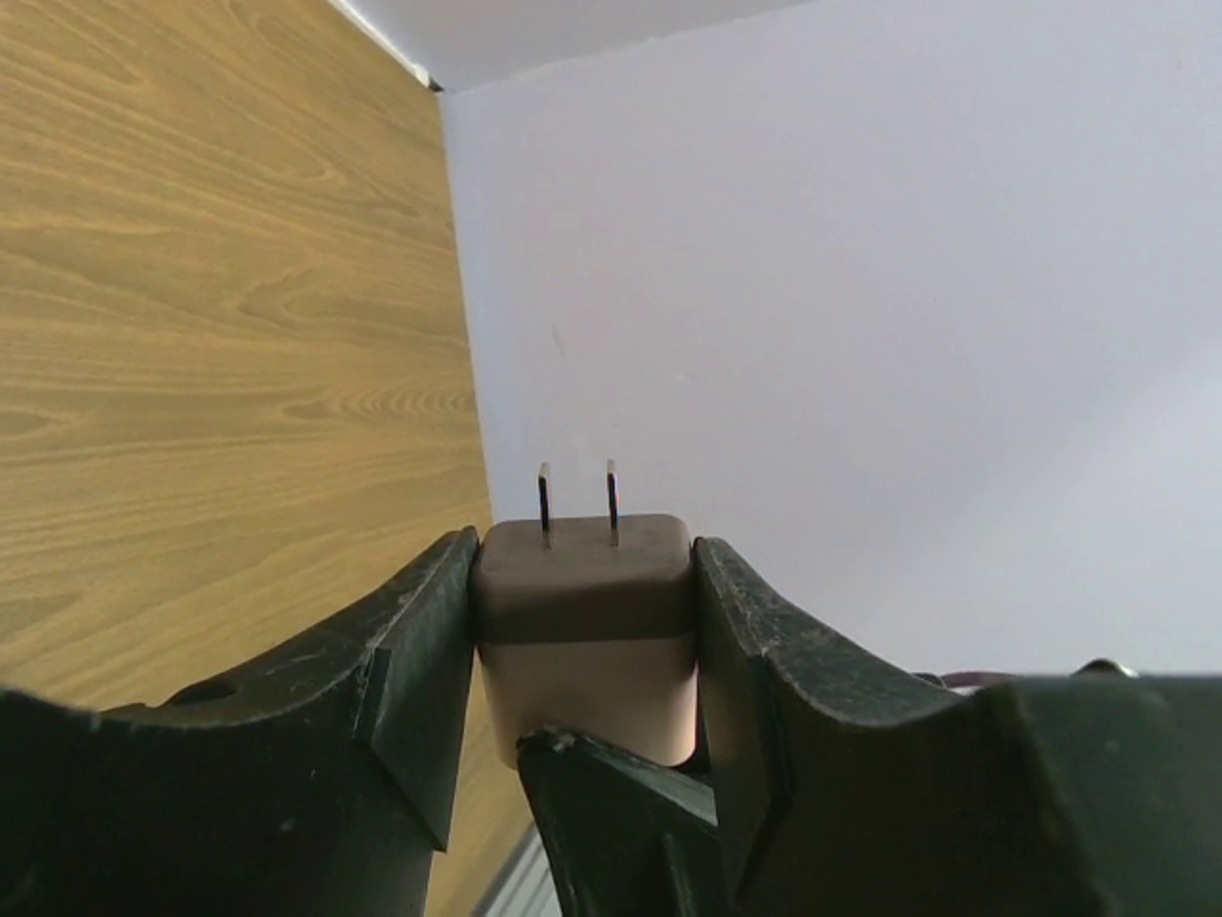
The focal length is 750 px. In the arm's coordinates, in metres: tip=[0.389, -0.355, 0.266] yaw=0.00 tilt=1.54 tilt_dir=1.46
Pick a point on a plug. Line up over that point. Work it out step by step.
Plug: pixel (583, 612)
Where the gripper would land: (586, 550)
Offset right in the picture: about -0.011 m
Offset up in the picture: about -0.018 m
Picture right, in the arm's axes = (cos(yaw), sin(yaw)) = (cos(0.00), sin(0.00)) = (1.000, 0.000)
Picture up, in the arm's axes = (-sin(yaw), cos(yaw)) = (0.000, 1.000)
Move = offset right * picture right + offset up * picture up = -0.011 * (1.000, 0.000) + (-0.018) * (0.000, 1.000) = (-0.011, -0.018) m
Target = tip + move = (0.389, -0.355) + (-0.011, -0.018) = (0.378, -0.373) m
Length of the move = sqrt((-0.011)^2 + (-0.018)^2) = 0.021 m
Lined up already (within 0.02 m)? 0.021 >= 0.02, so no
